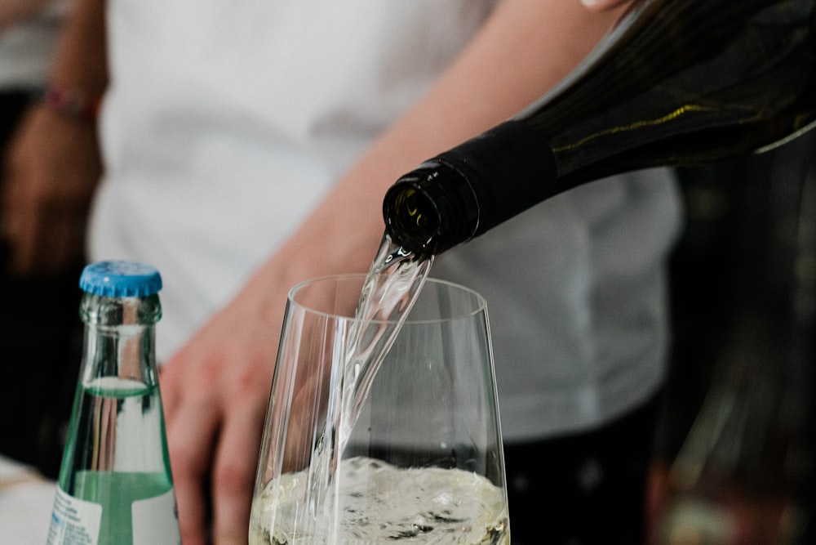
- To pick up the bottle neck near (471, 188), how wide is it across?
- 30 millimeters
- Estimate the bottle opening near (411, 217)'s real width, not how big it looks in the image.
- 25 millimeters
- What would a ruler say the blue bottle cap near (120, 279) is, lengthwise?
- 30 millimeters
